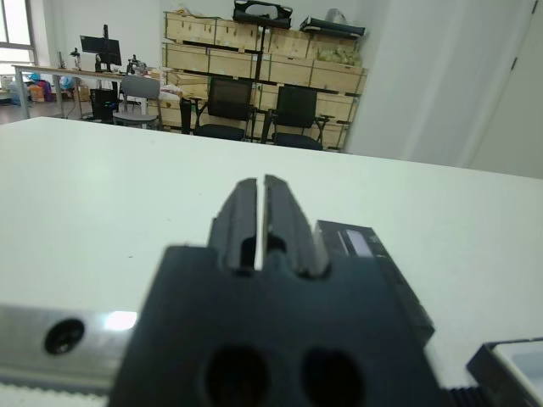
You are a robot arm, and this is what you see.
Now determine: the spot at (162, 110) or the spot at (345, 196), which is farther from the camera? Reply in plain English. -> The spot at (162, 110) is further away.
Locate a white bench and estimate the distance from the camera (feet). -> (101, 170), 1 ft
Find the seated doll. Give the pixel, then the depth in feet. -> I can't see the seated doll here.
